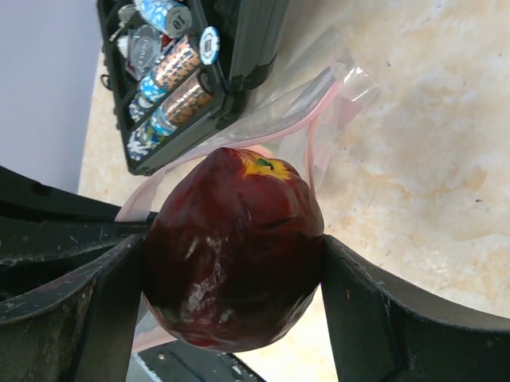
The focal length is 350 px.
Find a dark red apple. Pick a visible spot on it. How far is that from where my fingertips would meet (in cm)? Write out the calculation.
Where the fingertips would meet: pixel (234, 241), depth ~ 14.9 cm
Dark red apple: pixel (232, 258), depth ~ 11.3 cm
Ahead = object depth - fingertip depth = 11.3 - 14.9 = -3.6 cm
Right of the fingertips ~ 0.0 cm
Down from the fingertips ~ 0.1 cm
Straight-line distance = sqrt(ahead**2 + right**2 + down**2) = sqrt((-3.6)**2 + 0.0**2 + 0.1**2) = 3.6 cm
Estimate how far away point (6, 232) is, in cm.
13.3
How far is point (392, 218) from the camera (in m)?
0.31
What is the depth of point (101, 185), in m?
0.66
